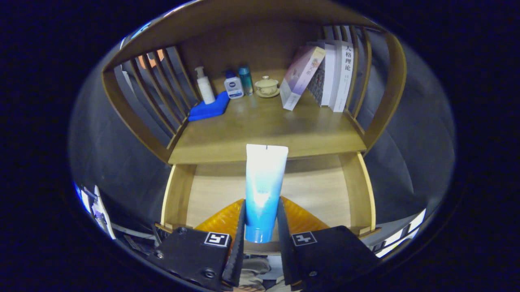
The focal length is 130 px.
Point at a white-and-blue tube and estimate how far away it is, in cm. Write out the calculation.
Pixel: (263, 190)
Edges: (245, 193), (280, 194)
Apparent size = sqrt((280 - 245)**2 + (194 - 193)**2) = 35 px
True size ~ 3.3 cm
Distance from the camera = focal length * true size / apparent size = 130 * 3.3 / 35 = 12.3 cm
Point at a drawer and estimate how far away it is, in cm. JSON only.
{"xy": [317, 190], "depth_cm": 32.5}
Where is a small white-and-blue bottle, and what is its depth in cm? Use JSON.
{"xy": [233, 86], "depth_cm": 41.5}
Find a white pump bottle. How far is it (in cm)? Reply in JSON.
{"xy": [204, 85], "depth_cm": 39.6}
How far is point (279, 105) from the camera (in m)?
0.404
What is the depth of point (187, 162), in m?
0.297
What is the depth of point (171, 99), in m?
0.315
